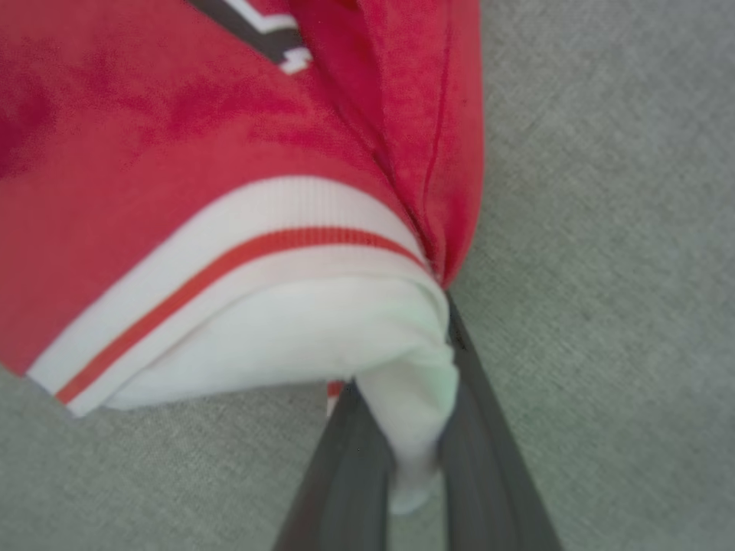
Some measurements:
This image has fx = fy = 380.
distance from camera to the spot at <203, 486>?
Around 108 millimeters.
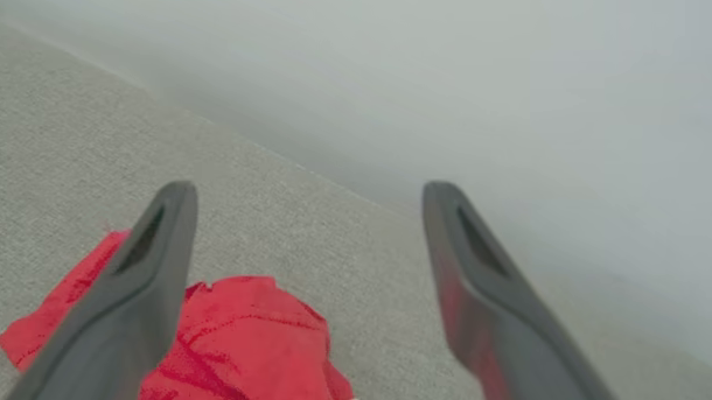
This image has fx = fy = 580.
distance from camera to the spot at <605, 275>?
Around 580 millimeters.
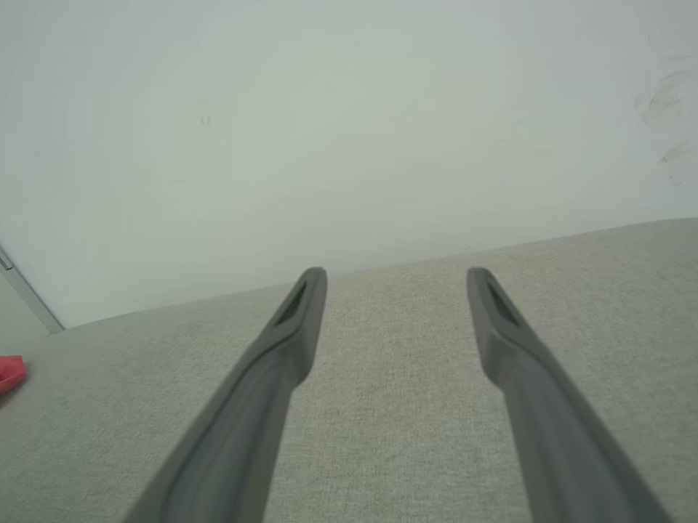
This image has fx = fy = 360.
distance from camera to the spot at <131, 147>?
Around 712 millimeters.
